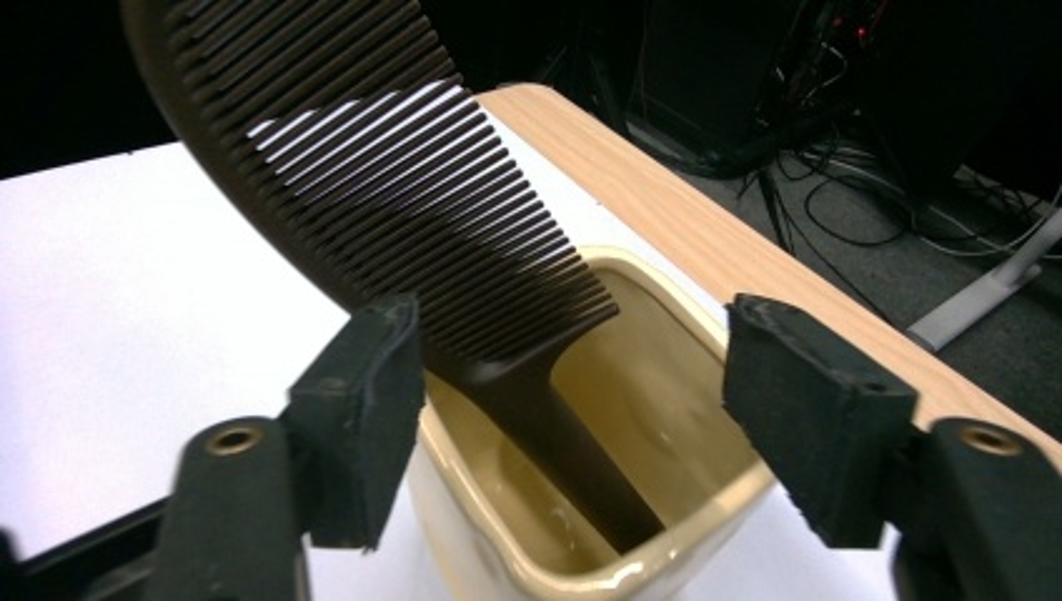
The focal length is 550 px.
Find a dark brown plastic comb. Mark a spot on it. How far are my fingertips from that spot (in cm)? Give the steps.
Where the fingertips would meet: pixel (573, 331), depth ≈ 11.2 cm
Dark brown plastic comb: pixel (326, 118), depth ≈ 10.5 cm
Forward = object depth - fingertip depth = 10.5 - 11.2 = -0.7 cm
Right of the fingertips ≈ -4.8 cm
Down from the fingertips ≈ -4.2 cm
Total distance = √(forward² + right² + down²) = √((-0.7)² + (-4.8)² + (-4.2)²) = 6.4 cm
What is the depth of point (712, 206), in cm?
40.0
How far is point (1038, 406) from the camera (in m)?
1.06
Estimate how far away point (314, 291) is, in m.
0.29
